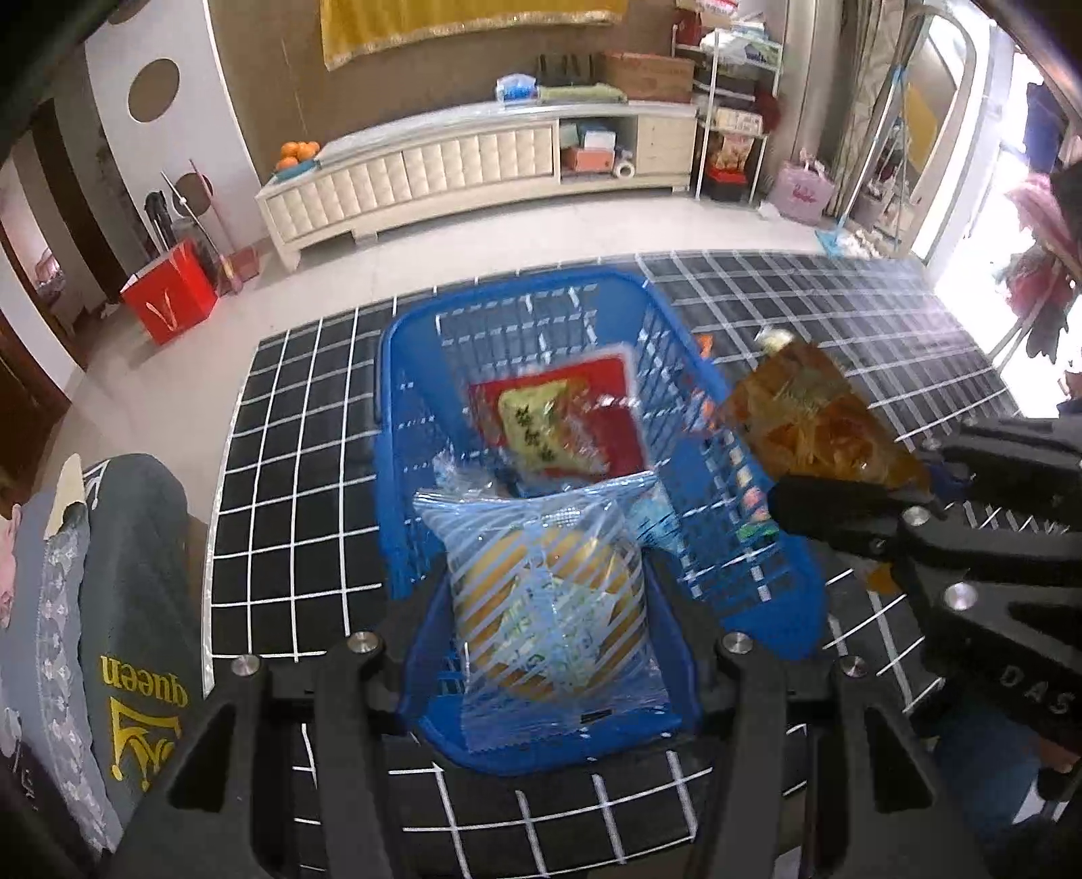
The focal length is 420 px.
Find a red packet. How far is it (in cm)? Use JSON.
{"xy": [561, 420], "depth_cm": 23.5}
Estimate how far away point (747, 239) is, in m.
1.26
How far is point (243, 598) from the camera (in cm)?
26.1
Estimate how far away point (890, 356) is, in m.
0.38
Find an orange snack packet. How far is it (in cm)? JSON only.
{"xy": [805, 420], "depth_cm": 10.5}
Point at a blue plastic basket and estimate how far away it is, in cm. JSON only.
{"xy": [513, 288], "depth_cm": 24.3}
